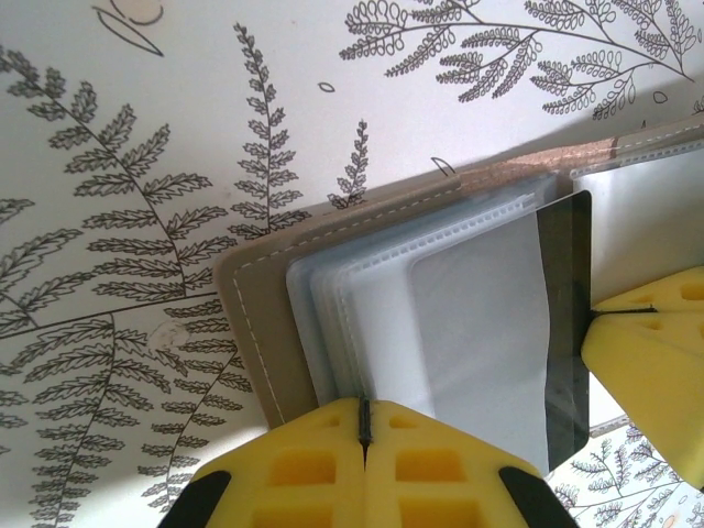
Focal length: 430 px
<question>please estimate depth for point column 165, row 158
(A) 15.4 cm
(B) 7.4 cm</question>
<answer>(B) 7.4 cm</answer>
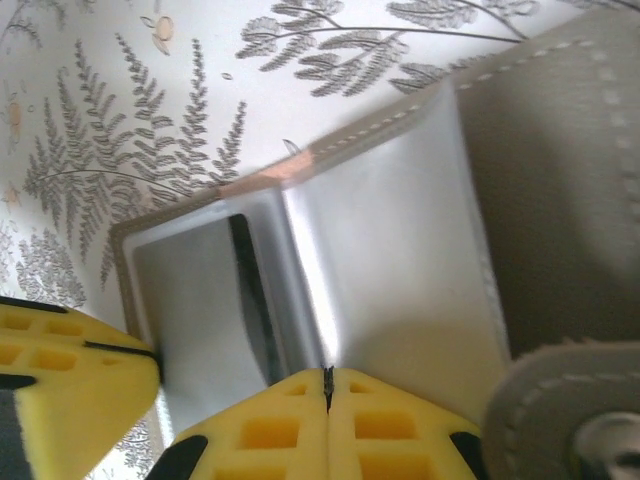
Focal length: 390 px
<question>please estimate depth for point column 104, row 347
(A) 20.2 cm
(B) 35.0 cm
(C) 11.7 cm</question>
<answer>(C) 11.7 cm</answer>
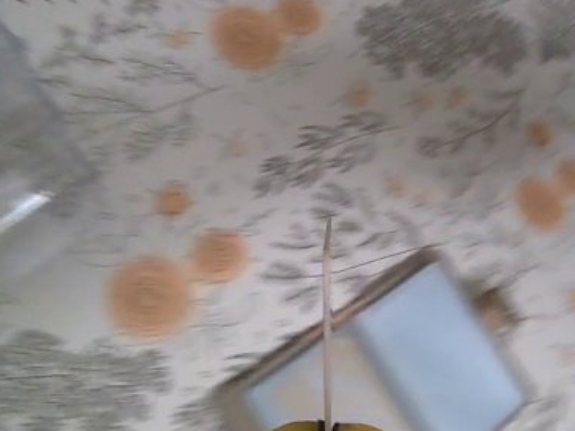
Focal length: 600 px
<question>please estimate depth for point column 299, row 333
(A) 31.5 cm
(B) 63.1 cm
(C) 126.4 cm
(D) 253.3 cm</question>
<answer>(A) 31.5 cm</answer>
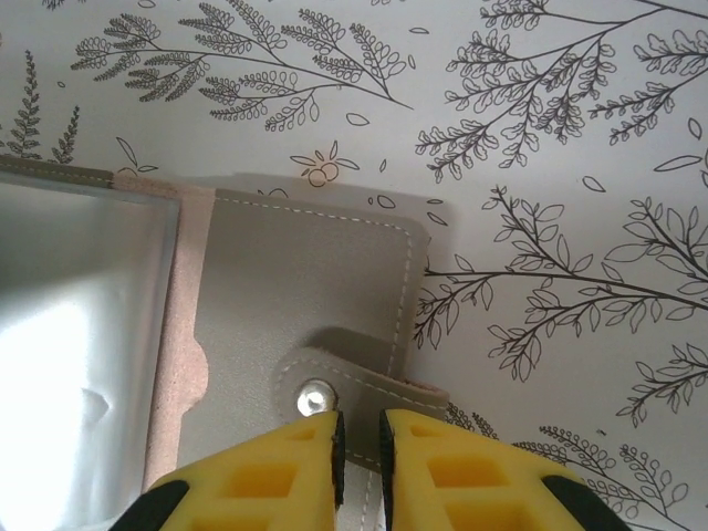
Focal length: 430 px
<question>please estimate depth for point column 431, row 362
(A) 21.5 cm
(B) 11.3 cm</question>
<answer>(B) 11.3 cm</answer>
